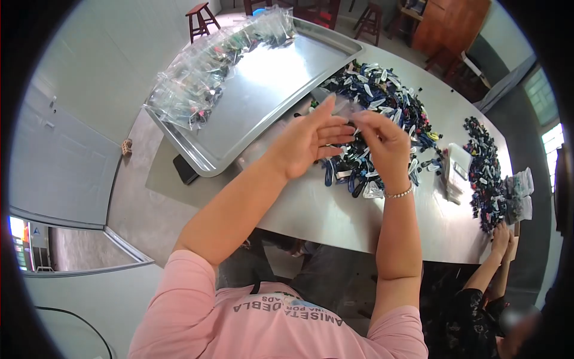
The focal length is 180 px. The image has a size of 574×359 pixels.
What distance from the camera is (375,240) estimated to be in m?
0.355

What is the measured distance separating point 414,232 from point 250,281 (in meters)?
0.433

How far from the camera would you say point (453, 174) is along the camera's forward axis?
1.125 feet

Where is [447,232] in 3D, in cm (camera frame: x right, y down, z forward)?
(42.1, 11.8, 34.4)

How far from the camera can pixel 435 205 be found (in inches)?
13.97

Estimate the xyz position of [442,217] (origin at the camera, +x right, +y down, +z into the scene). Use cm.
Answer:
(39.5, 7.4, 34.8)

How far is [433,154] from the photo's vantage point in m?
0.388

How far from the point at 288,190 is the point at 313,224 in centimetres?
8.5

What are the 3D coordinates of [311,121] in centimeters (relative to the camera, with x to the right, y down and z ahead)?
(2.7, -8.6, 22.3)

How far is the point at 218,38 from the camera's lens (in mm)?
395

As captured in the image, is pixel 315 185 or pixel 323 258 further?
pixel 323 258

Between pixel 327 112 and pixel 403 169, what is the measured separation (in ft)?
0.476

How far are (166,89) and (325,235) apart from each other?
1.640 ft

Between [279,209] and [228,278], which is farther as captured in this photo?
[228,278]

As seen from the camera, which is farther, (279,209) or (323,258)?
(323,258)

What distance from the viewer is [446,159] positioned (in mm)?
376

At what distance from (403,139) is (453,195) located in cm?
32.6

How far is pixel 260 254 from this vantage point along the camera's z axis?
55.0 cm

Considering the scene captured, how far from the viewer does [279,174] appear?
25.7cm

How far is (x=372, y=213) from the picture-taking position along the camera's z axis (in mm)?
359

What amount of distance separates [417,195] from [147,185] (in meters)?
0.676
